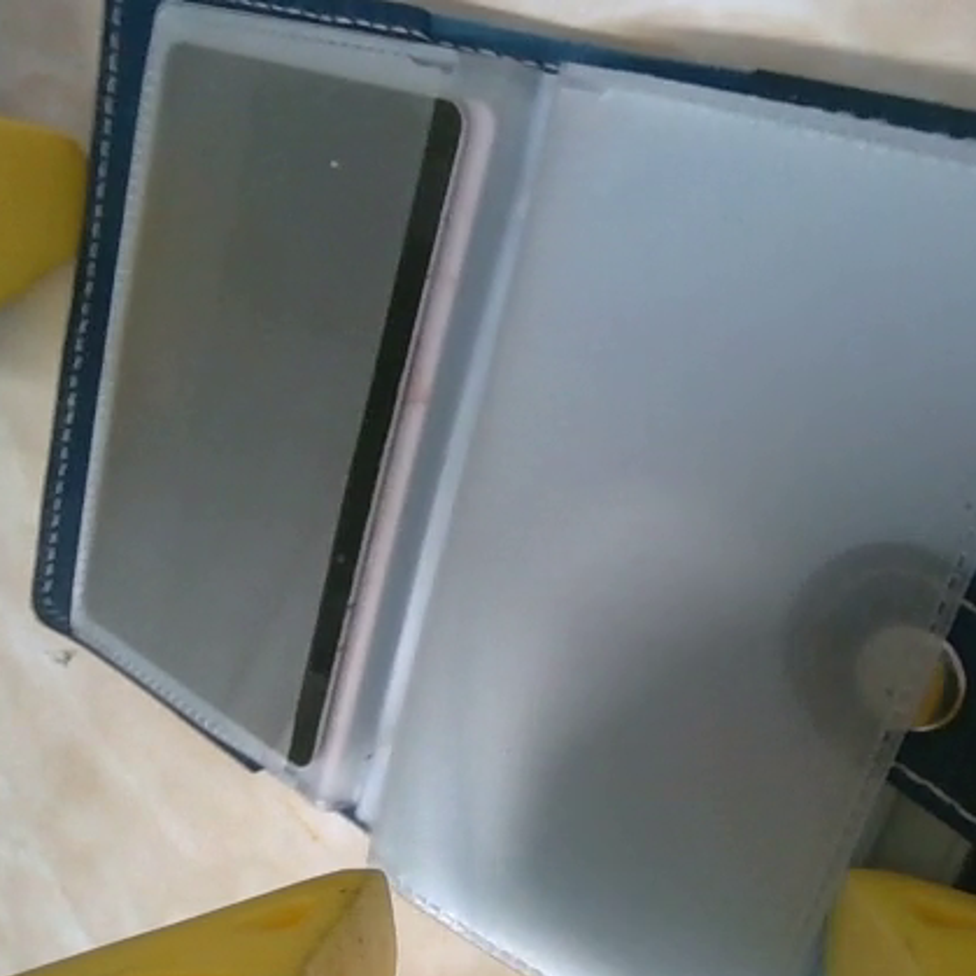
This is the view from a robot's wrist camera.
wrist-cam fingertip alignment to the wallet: right by 0.7 cm, up by 3.9 cm
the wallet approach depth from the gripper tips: 1.9 cm
